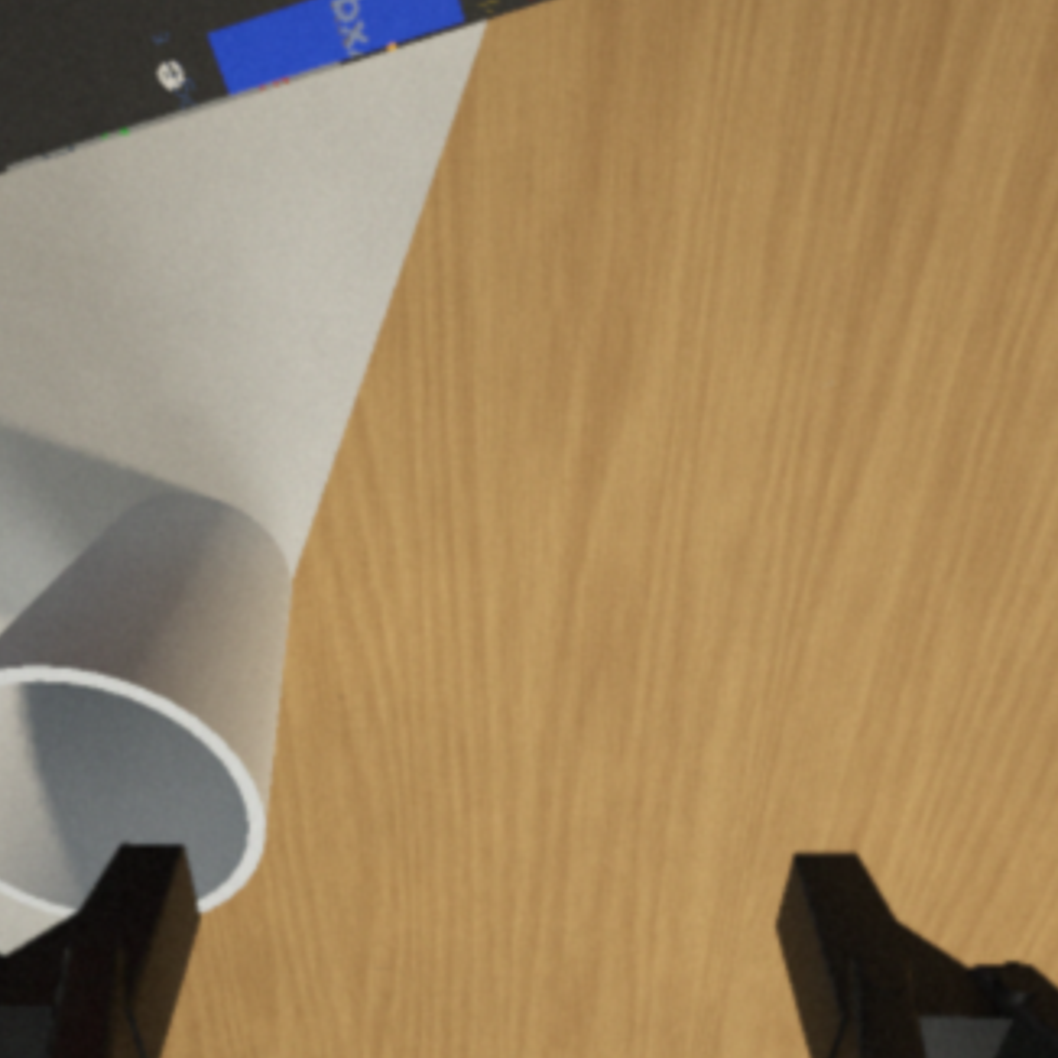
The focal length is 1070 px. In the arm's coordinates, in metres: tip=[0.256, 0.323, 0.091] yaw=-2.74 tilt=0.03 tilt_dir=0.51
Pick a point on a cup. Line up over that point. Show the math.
Cup: pixel (98, 754)
Spot straight below the gripper: (510, 451)
Error right in the image ~ -0.094 m
Error up in the image ~ -0.059 m
Image right, in the arm's axes = (cos(yaw), sin(yaw)) = (cos(-2.74), sin(-2.74)) = (-0.920, -0.391)
Image up, in the arm's axes = (-sin(yaw), cos(yaw)) = (0.391, -0.920)
Move = error right * image right + error up * image up = -0.094 * (-0.920, -0.391) + (-0.059) * (0.391, -0.920) = (0.063, 0.091) m
New position = tip + move = (0.256, 0.323) + (0.063, 0.091) = (0.319, 0.414) m
Length of the move = sqrt(0.063**2 + 0.091**2) = 0.111 m
Lined up to begin with (within 0.02 m)? 0.111 >= 0.02, so no
